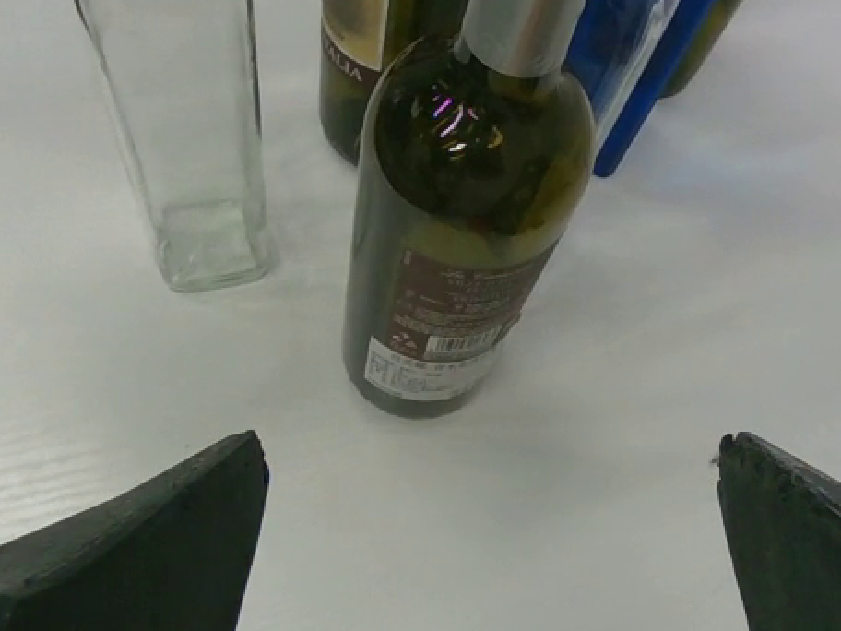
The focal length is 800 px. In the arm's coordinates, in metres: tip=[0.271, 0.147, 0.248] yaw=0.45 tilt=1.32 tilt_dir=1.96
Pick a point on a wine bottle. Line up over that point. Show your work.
Wine bottle: pixel (476, 152)
Where the gripper would land: (366, 607)
Offset right in the picture ≈ 0.005 m
Offset up in the picture ≈ 0.101 m
Picture right, in the arm's axes = (cos(yaw), sin(yaw)) = (cos(0.45), sin(0.45)) = (0.900, 0.435)
Picture up, in the arm's axes = (-sin(yaw), cos(yaw)) = (-0.435, 0.900)
Move = offset right * picture right + offset up * picture up = 0.005 * (0.900, 0.435) + 0.101 * (-0.435, 0.900) = (-0.039, 0.093) m
Goal = tip + move = (0.271, 0.147) + (-0.039, 0.093) = (0.232, 0.240) m
Distance to move = sqrt((-0.039)^2 + 0.093^2) = 0.101 m
Lined up to begin with (within 0.02 m)? 0.101 >= 0.02, so no
